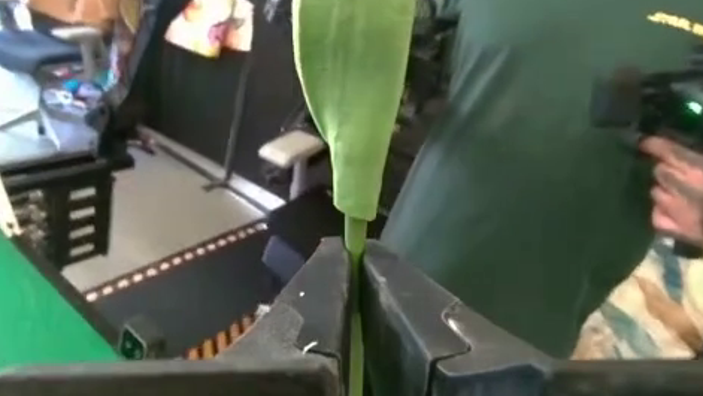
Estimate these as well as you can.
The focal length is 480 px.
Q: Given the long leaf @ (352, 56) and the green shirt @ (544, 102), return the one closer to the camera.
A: the long leaf
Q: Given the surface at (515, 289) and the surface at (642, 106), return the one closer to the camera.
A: the surface at (642, 106)
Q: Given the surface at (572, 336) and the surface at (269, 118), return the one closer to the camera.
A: the surface at (572, 336)
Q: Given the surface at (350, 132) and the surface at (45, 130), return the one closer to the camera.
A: the surface at (350, 132)
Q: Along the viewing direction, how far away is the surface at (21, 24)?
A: ~2577 mm
